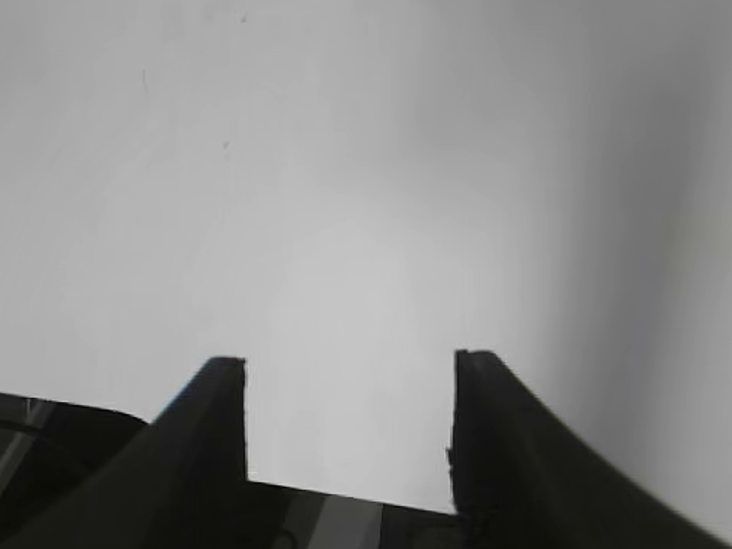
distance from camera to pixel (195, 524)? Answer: 3.5in
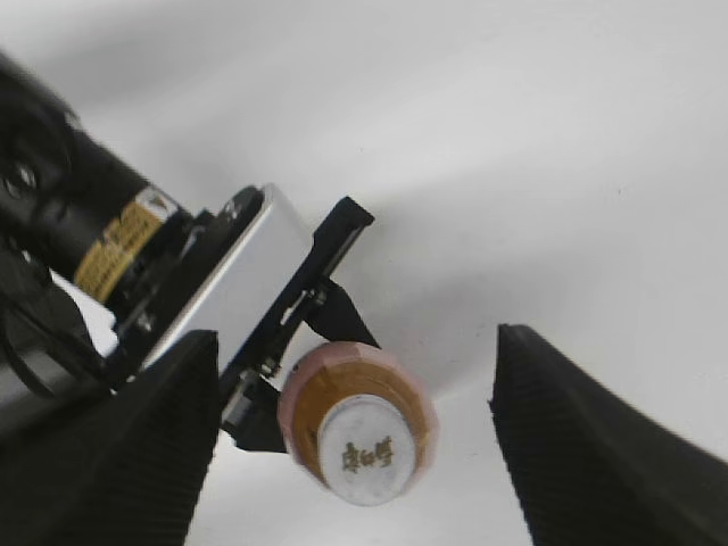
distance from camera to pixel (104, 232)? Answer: 9.1in
